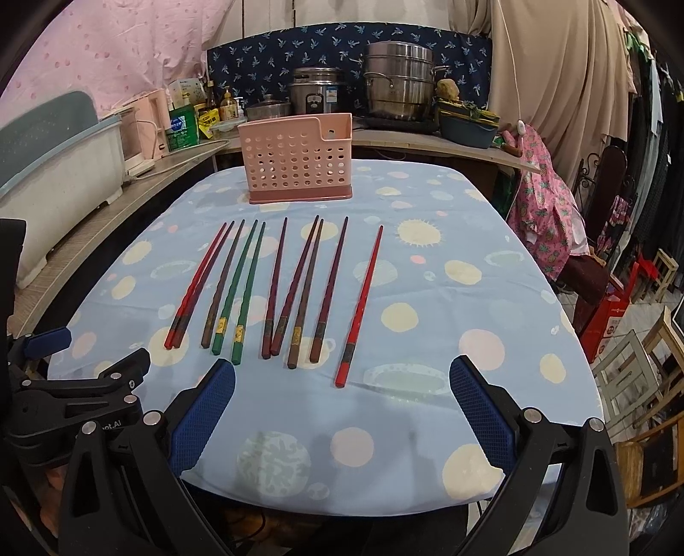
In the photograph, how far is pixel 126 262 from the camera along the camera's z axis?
327 mm

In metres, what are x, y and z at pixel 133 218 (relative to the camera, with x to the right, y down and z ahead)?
(-0.458, -0.151, 0.427)

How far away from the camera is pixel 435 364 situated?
20.5 centimetres

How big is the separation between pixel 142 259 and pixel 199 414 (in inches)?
15.04

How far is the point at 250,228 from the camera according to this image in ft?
1.221

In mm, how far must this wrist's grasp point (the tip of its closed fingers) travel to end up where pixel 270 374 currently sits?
101

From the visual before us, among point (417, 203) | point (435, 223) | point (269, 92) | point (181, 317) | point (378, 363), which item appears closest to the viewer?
point (378, 363)

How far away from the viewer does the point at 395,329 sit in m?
0.233

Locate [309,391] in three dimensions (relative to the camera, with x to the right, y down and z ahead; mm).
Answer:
(-26, 79, 191)

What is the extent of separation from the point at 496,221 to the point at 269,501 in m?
0.478

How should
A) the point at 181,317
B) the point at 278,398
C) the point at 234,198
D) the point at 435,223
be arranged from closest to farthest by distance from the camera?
the point at 278,398, the point at 181,317, the point at 435,223, the point at 234,198

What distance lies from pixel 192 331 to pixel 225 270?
0.298 feet

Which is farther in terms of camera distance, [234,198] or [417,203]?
[234,198]

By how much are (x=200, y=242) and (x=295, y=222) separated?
5.83 inches

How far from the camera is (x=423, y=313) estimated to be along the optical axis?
24.6cm

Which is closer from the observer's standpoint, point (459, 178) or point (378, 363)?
point (378, 363)

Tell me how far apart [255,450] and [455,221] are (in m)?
0.390

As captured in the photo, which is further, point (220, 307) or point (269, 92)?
point (269, 92)

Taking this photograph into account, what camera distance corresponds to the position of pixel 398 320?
0.240 m

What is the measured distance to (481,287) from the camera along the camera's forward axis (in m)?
0.271

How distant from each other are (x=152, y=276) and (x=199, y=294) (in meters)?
0.107

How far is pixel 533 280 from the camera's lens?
0.277 metres

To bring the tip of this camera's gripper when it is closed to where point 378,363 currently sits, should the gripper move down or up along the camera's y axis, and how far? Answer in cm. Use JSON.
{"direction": "down", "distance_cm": 2.5}

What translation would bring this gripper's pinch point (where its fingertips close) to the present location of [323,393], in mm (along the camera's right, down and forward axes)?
(-17, 44, 61)

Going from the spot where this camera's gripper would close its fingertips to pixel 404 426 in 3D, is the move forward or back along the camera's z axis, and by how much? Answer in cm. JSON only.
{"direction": "forward", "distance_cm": 3.9}

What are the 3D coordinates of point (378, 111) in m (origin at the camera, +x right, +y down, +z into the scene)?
(0.128, -0.655, 0.827)

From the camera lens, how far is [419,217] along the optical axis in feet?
1.261
